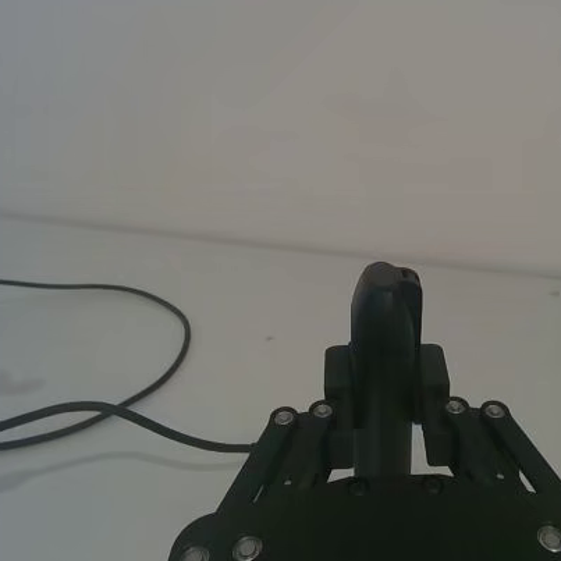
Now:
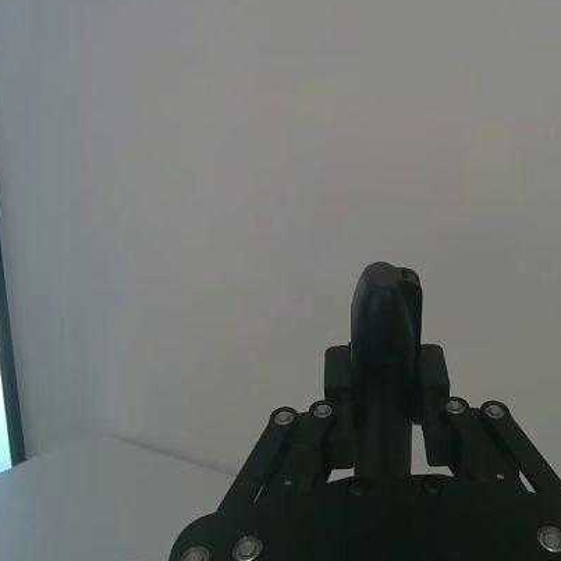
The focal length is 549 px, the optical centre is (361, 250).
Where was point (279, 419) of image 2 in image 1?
on the gripper
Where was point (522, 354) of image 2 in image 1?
[373, 52]
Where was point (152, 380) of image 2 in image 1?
out of view
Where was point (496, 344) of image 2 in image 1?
[348, 44]
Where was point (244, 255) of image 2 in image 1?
out of view
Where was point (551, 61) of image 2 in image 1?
out of view
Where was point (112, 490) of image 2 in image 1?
out of view
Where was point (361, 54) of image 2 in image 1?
out of view
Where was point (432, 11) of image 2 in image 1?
out of view
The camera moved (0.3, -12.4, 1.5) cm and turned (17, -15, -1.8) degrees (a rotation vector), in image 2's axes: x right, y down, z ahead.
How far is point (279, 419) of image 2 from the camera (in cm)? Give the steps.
In image 1: it moves with the camera, so can't triangulate
Depth ≈ 14.8 cm
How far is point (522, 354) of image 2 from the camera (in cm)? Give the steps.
In image 1: (373, 52)
Lens distortion: small
Without the rotation = (373, 52) rotated by (-17, 15, 1.8) degrees = (521, 222)
Parallax in y = 222 − 354 = -132 px
Pixels from centre = 222 − 250 = -28 px
Depth = (focal length × move down − pixels from centre × move ahead) / parallax = (549 × (-12.4) − (-28) × 1.5) / (-132) = (-6807.6 − (-42)) / (-132) = -6765.6 / (-132) = 51.3 cm
